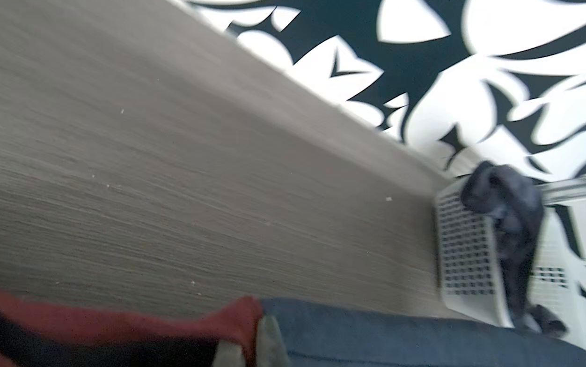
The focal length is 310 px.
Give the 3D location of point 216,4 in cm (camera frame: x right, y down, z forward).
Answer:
(-10.4, -22.5, 39.7)

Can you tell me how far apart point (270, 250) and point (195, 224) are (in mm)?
102

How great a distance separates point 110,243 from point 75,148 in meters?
0.09

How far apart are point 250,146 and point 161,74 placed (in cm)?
13.6

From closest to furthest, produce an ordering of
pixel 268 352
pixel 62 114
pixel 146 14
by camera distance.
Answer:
pixel 268 352
pixel 62 114
pixel 146 14

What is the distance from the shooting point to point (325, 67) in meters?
0.50

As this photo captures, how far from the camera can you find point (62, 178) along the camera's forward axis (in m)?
0.25

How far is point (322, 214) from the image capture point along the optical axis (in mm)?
459

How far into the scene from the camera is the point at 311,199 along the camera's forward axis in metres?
0.45

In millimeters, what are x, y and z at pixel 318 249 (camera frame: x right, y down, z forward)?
(30, 81, 438)

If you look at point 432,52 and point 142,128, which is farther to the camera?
point 432,52

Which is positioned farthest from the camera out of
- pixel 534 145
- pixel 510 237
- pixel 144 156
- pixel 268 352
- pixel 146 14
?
pixel 534 145

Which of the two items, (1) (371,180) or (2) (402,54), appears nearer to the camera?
(2) (402,54)

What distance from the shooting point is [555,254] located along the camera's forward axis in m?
0.74

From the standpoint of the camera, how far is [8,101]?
230 millimetres

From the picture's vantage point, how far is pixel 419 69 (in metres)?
0.51

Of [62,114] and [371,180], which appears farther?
[371,180]

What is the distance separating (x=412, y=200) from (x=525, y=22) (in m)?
0.30

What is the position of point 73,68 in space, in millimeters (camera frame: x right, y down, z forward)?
(-214, -105, 270)

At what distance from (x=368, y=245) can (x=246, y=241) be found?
0.731ft

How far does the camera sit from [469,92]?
55.2 cm

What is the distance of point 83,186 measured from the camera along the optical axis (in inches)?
10.12

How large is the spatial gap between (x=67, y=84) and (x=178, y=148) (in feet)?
0.40
